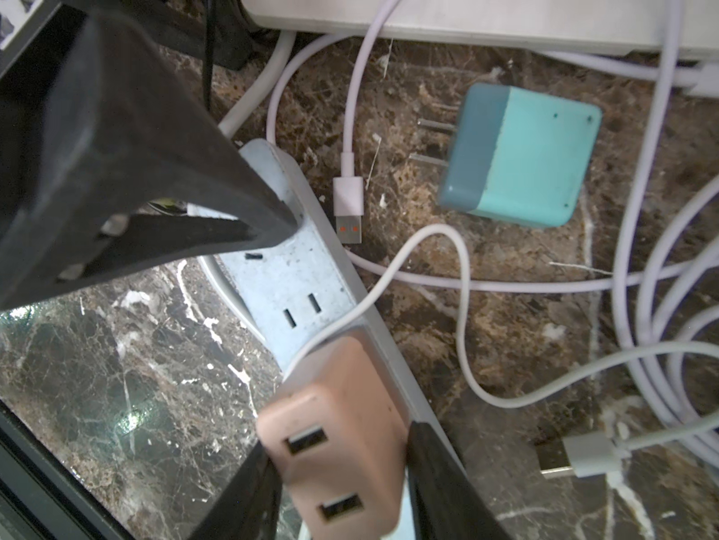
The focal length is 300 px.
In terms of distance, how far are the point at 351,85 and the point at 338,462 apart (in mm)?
132

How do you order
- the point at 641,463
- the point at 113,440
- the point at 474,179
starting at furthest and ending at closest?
the point at 113,440
the point at 641,463
the point at 474,179

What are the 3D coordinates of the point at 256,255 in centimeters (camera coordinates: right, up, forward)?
(-4.3, 0.6, 12.2)

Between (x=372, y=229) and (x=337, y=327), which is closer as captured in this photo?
(x=337, y=327)

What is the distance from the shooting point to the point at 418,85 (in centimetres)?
13.7

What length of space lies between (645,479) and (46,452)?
0.331m

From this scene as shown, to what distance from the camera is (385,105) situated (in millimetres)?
140

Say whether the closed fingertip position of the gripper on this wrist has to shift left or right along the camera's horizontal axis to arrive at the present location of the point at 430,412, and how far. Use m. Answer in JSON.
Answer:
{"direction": "right", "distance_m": 0.036}

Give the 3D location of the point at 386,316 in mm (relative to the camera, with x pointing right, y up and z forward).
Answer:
(13, -21, 147)

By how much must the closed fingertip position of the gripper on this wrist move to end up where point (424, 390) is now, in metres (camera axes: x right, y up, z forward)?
(0.035, -0.004, 0.053)

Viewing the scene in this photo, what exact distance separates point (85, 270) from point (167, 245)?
2.0 cm

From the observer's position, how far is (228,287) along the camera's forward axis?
0.479 ft

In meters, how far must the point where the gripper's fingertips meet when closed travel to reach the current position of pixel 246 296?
0.066

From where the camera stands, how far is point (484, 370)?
0.471ft

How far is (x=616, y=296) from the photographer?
0.124 m

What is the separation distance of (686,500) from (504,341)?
0.096 meters

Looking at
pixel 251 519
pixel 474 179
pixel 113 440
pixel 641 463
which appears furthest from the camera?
pixel 113 440

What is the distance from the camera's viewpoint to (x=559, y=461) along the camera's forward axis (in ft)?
0.433

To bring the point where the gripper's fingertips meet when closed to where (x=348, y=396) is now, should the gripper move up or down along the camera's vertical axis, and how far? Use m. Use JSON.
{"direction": "up", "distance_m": 0.019}

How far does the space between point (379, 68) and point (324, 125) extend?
34 mm

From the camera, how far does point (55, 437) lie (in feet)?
0.604

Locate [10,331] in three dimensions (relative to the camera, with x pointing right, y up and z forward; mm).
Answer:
(-224, -37, 183)

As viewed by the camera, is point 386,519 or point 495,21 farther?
point 495,21

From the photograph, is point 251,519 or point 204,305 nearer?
point 251,519

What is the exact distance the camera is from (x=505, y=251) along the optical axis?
0.453ft

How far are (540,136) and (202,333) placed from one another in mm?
176

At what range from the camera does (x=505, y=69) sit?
132 millimetres
